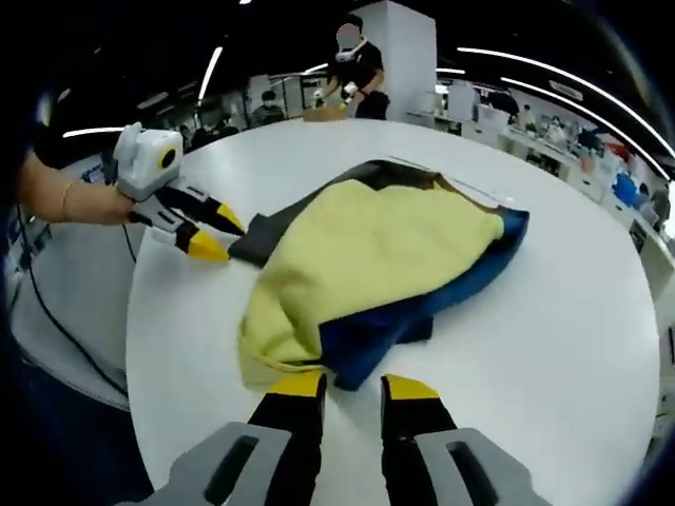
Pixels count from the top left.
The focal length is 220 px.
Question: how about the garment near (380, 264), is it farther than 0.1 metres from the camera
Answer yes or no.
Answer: Yes

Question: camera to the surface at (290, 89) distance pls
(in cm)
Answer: About 399.6 centimetres

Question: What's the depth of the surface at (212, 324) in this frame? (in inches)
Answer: About 6.6 inches

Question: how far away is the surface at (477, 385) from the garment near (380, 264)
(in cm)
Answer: About 11.4 centimetres

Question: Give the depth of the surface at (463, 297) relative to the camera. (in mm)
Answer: About 161 millimetres

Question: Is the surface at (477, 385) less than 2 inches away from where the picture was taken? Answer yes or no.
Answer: No

